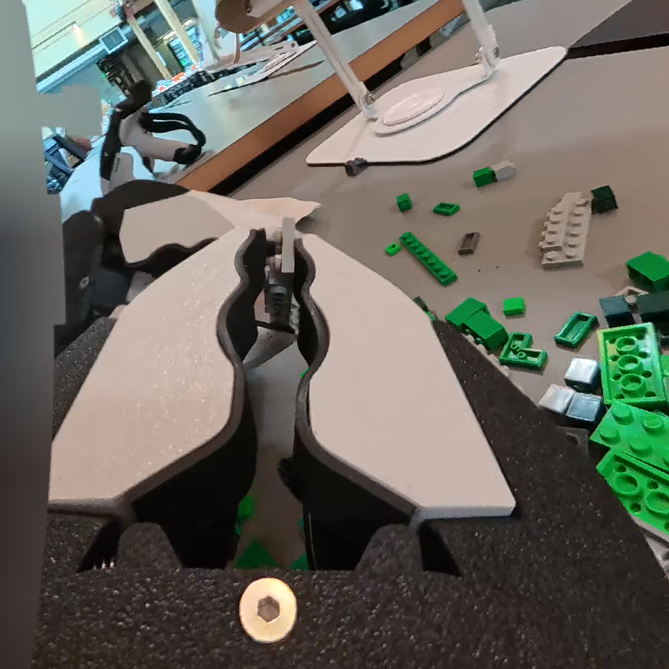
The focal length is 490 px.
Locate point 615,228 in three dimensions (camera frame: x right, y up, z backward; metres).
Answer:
(0.123, 0.050, -0.232)

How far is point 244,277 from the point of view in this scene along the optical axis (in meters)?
0.103

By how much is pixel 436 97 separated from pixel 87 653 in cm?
48.6

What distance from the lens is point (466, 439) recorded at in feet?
0.254

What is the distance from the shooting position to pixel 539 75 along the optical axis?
387 millimetres

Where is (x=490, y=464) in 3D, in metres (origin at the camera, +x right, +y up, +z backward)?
(0.021, -0.017, -0.075)

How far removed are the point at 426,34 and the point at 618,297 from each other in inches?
23.14

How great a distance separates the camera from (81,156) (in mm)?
2790

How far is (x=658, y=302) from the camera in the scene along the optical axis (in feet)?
0.604

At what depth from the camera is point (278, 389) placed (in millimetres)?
259

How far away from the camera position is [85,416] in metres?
0.072

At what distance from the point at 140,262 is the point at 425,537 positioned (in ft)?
0.517

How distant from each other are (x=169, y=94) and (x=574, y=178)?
4818 millimetres

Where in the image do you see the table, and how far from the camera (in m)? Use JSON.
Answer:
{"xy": [634, 147], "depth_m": 0.268}

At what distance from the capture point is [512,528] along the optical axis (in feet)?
0.223
